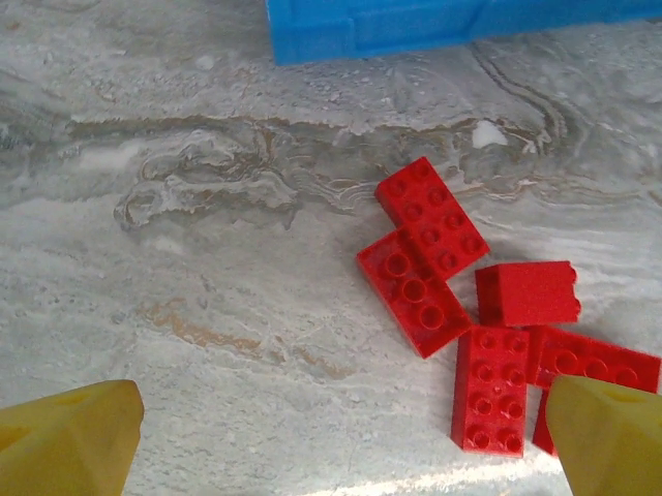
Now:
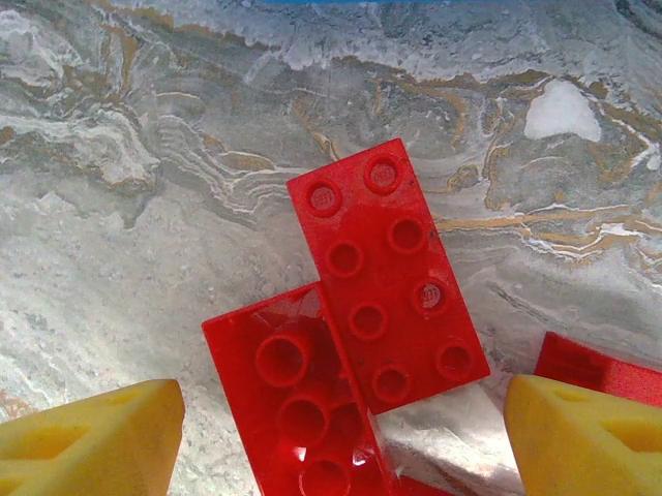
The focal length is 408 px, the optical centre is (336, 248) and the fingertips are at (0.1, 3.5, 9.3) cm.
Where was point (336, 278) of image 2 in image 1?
[413, 221]
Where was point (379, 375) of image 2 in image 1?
[443, 258]
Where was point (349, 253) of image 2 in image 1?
[415, 209]
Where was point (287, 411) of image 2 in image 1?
[405, 287]
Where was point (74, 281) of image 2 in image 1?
[262, 264]
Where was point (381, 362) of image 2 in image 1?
[442, 253]
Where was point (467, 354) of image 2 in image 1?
[478, 242]
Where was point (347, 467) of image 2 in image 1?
[440, 306]
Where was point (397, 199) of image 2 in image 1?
[430, 182]
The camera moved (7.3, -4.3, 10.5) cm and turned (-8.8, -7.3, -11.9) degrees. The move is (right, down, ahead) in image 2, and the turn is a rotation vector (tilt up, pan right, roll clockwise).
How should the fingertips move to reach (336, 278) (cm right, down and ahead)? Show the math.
Match in image 1: (413, 221)
Lens distortion: small
With the camera's turn undone = (413, 221) rotated by (8.8, 7.3, 11.9) degrees = (481, 178)
Disparity in x = 481 - 336 = 145 px
Pixels from centre = 481 - 336 = 145 px
Depth = (focal length × move right - pixels from centre × move ahead) / disparity = (408 × 7.3 - 145 × 10.5) / 145 = (2978.4 - 1522.5) / 145 = 1455.9 / 145 = 10.0 cm
Right of the camera = (x - centre x) × depth / focal length = (336 - 336) × 10.0 / 408 = 0.0 cm
Down from the camera = (y - centre y) × depth / focal length = (278 - 248) × 10.0 / 408 = 0.7 cm
Offset = (right, down, depth) - fingertips = (0.0, 0.7, 10.0) - (0.1, 3.5, 9.3) = (-0.1, -2.8, 0.7) cm
Between the fingers? no
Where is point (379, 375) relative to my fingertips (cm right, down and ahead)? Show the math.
Match in image 1: (443, 258)
Lens distortion: small
With the camera's turn undone = (443, 258) rotated by (8.8, 7.3, 11.9) degrees = (503, 223)
Disparity in y = 223 - 375 = -152 px
Pixels from centre = 223 - 248 = -25 px
Depth = (focal length × move down - pixels from centre × move ahead) / disparity = (408 × (-4.3) - (-25) × 10.5) / (-152) = (-1754.4 - (-262.5)) / (-152) = -1491.9 / (-152) = 9.8 cm
Right of the camera = (x - centre x) × depth / focal length = (379 - 336) × 9.8 / 408 = 1.0 cm
Down from the camera = (y - centre y) × depth / focal length = (375 - 248) × 9.8 / 408 = 3.1 cm
Offset = (right, down, depth) - fingertips = (1.0, 3.1, 9.8) - (0.1, 3.5, 9.3) = (0.9, -0.4, 0.5) cm
Between the fingers? maybe
